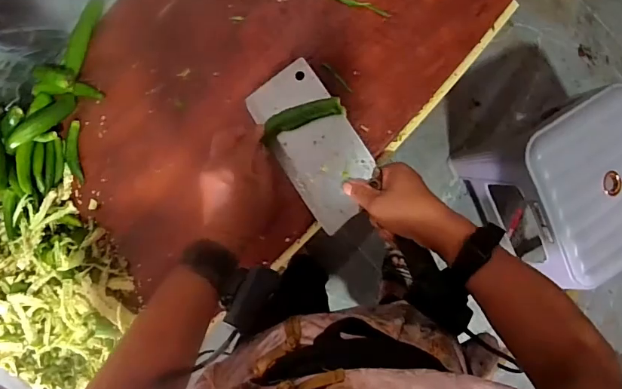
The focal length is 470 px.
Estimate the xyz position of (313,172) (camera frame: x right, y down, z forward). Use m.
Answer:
(0.003, -0.024, 0.510)

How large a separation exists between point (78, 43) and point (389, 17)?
0.403 m

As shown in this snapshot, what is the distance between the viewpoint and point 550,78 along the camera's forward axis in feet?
4.148

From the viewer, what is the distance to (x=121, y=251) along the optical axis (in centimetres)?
55.3

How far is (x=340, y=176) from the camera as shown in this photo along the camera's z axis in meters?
0.502

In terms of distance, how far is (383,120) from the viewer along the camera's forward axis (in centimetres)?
53.1

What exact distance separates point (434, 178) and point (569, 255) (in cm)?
55.7

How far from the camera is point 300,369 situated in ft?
1.204

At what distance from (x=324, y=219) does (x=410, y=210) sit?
0.110 meters

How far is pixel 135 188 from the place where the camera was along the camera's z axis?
0.545 meters

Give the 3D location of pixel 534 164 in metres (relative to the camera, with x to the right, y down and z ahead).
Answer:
(0.399, -0.050, 0.748)

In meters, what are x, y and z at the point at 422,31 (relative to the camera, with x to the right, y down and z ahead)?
(0.142, -0.193, 0.528)

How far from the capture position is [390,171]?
0.471 m

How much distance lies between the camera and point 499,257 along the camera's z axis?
393 mm

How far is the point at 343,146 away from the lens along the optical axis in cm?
50.4
